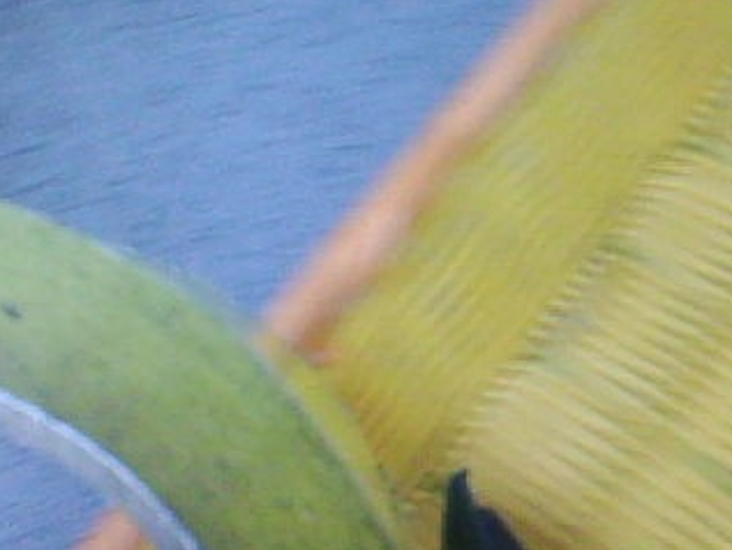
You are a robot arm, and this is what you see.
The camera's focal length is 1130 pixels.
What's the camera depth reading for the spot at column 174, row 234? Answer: 0.332 m from the camera.
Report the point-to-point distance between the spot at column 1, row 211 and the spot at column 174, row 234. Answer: About 0.237 m apart.
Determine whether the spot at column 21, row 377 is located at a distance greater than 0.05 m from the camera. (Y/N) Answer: Y.
